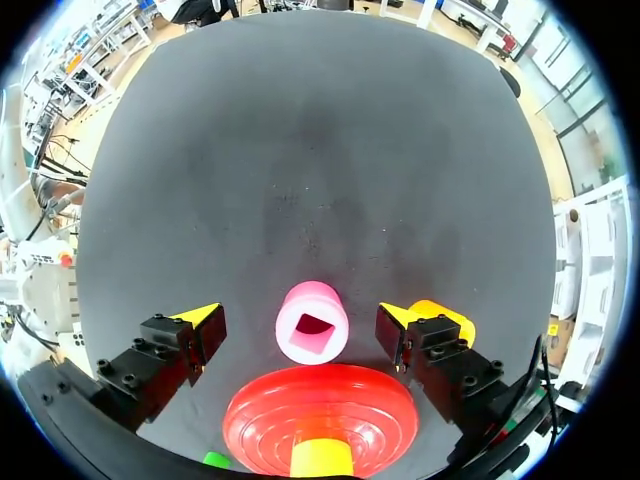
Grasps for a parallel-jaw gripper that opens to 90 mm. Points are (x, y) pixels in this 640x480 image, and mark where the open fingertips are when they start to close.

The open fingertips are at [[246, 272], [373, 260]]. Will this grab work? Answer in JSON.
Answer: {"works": false, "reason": "slips"}

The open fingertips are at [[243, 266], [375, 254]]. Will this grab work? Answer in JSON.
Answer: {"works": false, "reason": "slips"}

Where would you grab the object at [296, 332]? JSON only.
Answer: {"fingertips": [[266, 311], [359, 318]]}

